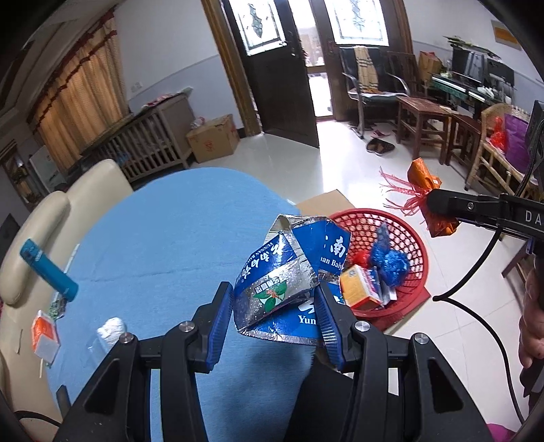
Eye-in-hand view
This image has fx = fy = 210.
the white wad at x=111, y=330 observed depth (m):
0.249
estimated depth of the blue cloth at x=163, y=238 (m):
0.433
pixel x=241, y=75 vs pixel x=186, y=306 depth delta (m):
1.477
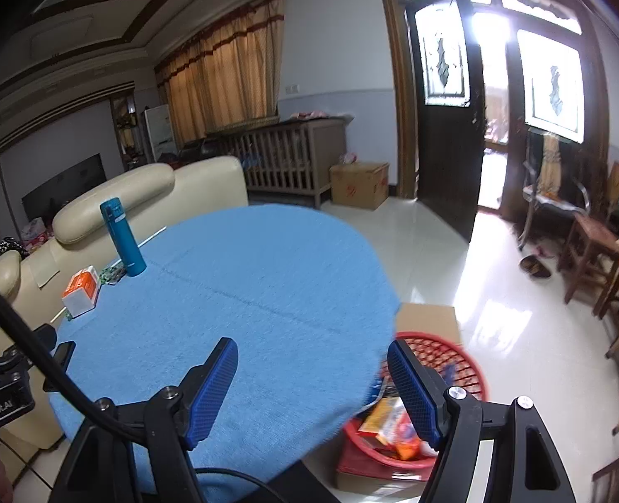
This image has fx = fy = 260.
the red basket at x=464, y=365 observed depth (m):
0.346
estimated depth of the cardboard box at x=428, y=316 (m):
0.563
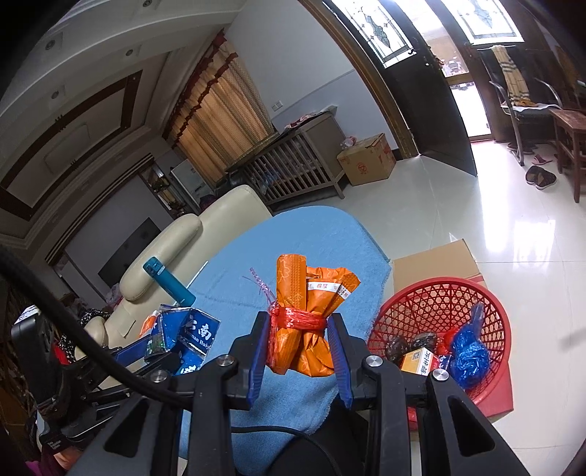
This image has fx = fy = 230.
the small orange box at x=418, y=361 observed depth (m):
0.270
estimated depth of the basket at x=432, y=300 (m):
0.338
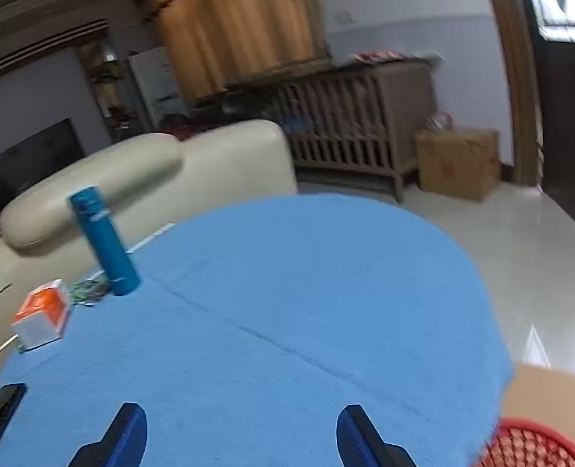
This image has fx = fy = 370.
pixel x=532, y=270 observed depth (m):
1.374
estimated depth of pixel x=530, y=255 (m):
1.464
